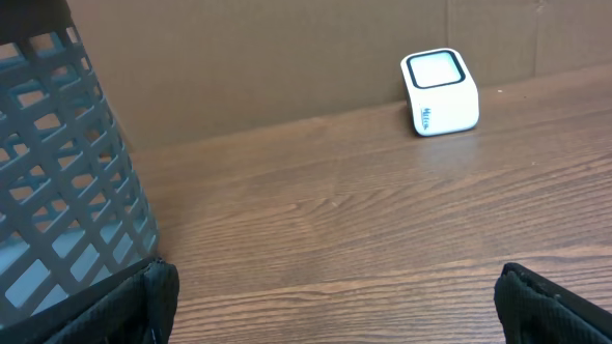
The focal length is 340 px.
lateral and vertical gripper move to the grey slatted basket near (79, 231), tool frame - left by 7.0 inches, down by 3.1 inches
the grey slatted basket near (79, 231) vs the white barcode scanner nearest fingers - the grey slatted basket
